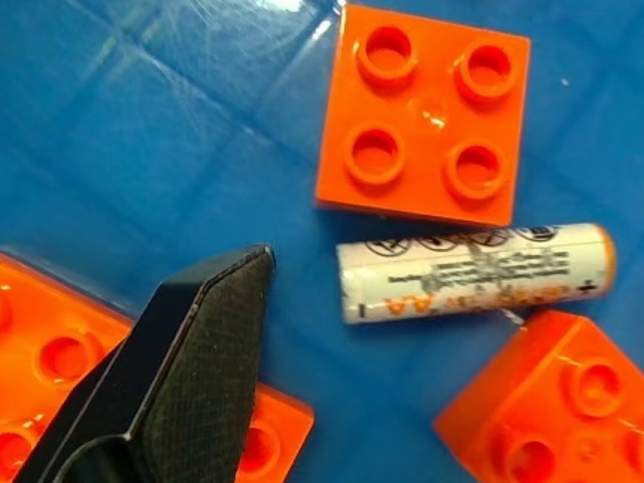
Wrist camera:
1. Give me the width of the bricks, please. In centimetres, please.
A grasp on the bricks requires a jaw opening of about 3.3 cm.
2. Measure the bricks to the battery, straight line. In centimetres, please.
Measured in 3D, the distance from the bricks to the battery is 2.8 cm.
